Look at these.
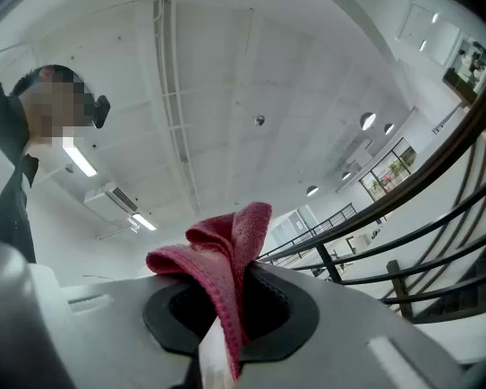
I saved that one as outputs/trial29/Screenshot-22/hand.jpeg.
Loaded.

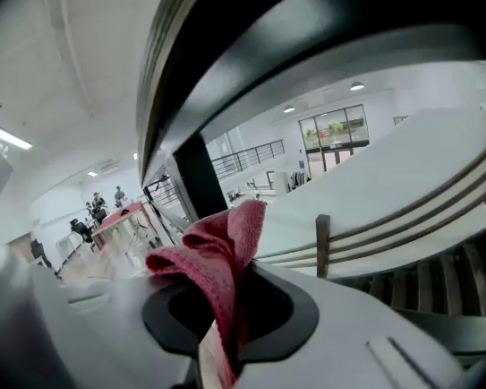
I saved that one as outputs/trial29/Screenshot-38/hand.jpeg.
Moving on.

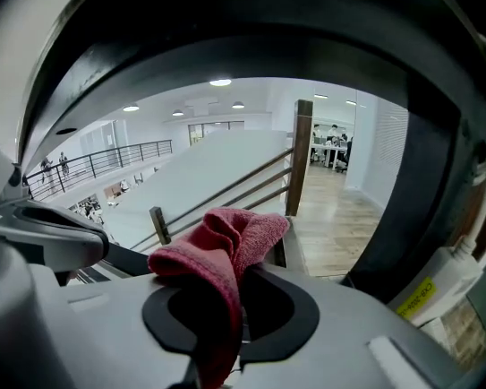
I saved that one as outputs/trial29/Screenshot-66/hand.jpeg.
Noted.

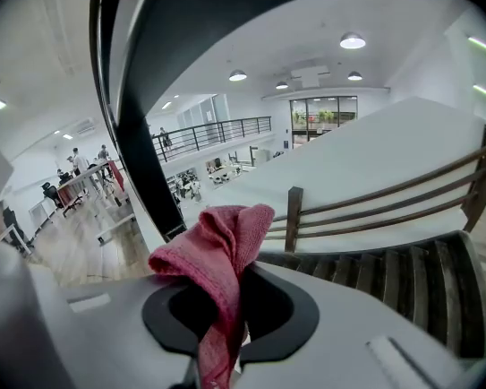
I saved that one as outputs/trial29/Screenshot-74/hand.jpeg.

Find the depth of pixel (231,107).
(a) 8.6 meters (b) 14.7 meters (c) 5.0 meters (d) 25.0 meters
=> c
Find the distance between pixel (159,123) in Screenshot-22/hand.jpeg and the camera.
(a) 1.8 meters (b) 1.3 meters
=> a
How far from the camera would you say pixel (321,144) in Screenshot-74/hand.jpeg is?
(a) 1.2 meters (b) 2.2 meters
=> a
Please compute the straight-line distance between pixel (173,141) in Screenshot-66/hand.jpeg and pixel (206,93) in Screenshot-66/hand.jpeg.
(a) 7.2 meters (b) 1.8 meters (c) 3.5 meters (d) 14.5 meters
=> c
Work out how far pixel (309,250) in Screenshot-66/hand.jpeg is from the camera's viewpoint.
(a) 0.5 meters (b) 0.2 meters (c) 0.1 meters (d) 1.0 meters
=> d
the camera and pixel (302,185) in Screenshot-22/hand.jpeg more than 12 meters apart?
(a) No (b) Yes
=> a
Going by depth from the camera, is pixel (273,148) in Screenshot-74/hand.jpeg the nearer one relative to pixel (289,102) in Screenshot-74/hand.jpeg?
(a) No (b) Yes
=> a
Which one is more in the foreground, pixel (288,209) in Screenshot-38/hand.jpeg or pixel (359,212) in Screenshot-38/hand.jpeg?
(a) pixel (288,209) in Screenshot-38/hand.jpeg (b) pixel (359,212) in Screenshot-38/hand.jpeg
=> b
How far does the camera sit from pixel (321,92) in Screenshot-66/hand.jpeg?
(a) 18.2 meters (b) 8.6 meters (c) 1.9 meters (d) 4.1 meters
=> d
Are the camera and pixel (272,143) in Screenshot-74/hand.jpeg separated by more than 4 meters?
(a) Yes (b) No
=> a
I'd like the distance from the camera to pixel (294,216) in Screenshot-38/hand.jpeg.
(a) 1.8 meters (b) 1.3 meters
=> a
